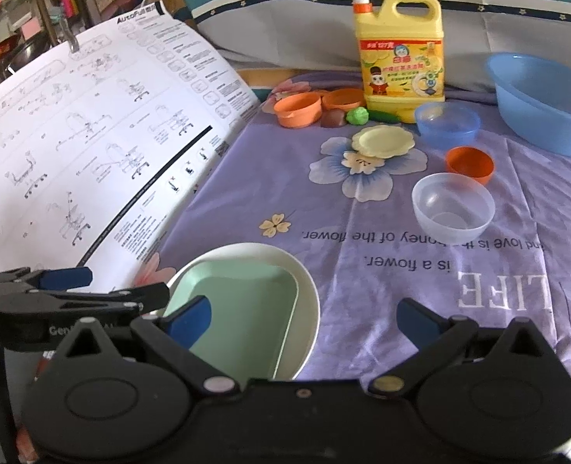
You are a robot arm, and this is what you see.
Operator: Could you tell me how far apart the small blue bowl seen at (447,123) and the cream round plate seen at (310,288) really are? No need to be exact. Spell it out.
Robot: three hundred sixty-five millimetres
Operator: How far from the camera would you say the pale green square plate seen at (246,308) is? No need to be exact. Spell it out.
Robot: two hundred seventy-seven millimetres
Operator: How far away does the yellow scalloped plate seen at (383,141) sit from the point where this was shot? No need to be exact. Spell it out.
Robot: four hundred twenty millimetres
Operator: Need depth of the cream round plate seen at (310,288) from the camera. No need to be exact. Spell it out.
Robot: two hundred fifty-eight millimetres
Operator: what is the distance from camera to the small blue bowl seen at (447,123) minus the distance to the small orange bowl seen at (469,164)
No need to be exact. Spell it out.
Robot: eighty-two millimetres
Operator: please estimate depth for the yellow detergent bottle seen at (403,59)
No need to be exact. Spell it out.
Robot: three hundred eighty-four millimetres
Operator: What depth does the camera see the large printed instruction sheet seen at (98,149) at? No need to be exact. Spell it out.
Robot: four hundred eleven millimetres
